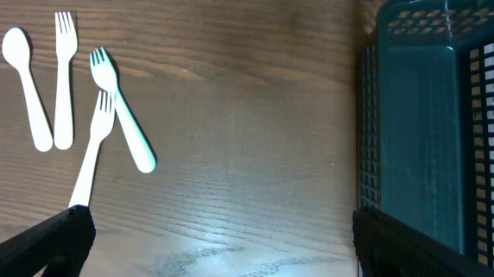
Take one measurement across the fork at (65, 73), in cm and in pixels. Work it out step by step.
True size ~ 16.8 cm
Edge pixels: (65, 148), (66, 12)
Size in the image = sqrt((66 - 65)**2 + (148 - 12)**2) = 136 px
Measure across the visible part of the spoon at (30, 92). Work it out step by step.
True size ~ 15.8 cm
Edge pixels: (9, 30), (50, 148)
Size in the image = sqrt((50 - 9)**2 + (148 - 30)**2) = 125 px
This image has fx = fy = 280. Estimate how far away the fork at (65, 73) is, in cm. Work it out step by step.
Distance = focal length * true size / size in the image = 280 * 16.8 / 136 = 34.6 cm
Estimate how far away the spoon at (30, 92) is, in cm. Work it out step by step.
Distance = focal length * true size / size in the image = 280 * 15.8 / 125 = 35.4 cm
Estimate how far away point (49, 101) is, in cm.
33.9
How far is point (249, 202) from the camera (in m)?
0.309
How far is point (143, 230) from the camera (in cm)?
31.9
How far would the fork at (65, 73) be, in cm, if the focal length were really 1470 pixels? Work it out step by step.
Distance = focal length * true size / size in the image = 1470 * 16.8 / 136 = 181.6 cm
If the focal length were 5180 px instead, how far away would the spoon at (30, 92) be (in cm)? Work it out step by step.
Distance = focal length * true size / size in the image = 5180 * 15.8 / 125 = 654.8 cm
